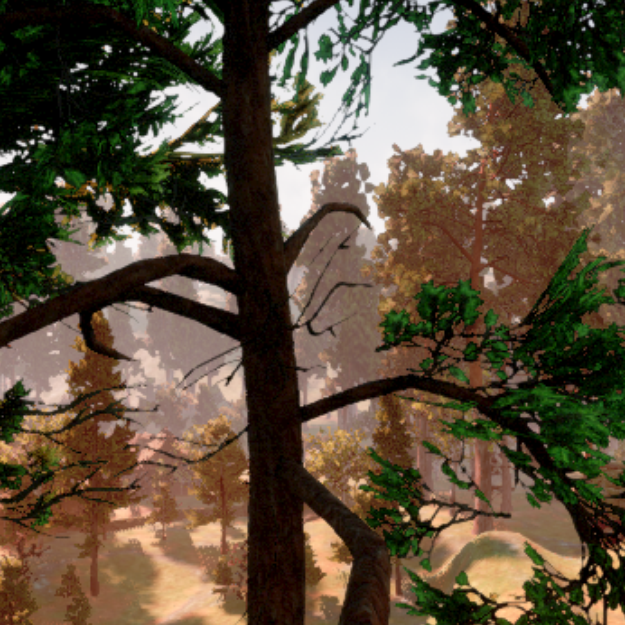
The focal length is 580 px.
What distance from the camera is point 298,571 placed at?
4.14m

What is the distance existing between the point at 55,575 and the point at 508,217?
5572 cm

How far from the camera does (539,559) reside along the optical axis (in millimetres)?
3789

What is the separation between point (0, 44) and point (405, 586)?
167ft

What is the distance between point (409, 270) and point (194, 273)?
193 ft

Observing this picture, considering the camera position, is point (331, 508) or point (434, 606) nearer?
point (331, 508)

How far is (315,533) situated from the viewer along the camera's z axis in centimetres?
5775

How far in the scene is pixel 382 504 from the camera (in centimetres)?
4589

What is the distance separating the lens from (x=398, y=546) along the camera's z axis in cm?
500

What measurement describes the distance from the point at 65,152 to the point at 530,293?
6457 cm

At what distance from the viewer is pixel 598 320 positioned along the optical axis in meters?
53.4

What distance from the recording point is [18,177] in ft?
33.7

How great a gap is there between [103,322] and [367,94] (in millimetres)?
45598

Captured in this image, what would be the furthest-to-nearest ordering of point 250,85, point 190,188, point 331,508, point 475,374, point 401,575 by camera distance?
point 475,374 > point 401,575 > point 190,188 > point 250,85 > point 331,508

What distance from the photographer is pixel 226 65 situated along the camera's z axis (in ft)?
13.5

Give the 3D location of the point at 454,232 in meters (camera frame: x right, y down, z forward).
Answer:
(16.21, -9.06, 69.56)

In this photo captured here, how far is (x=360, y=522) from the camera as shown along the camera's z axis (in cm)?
201

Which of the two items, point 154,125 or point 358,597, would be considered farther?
point 154,125

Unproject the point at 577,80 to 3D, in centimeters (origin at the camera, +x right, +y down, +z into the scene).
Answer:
(198, -174, 467)

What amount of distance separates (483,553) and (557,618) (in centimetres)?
4082

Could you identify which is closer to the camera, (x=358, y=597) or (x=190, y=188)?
(x=358, y=597)

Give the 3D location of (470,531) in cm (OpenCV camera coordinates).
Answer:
(1595, 2265, 5889)

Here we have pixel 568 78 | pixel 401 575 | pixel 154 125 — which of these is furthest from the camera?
pixel 401 575
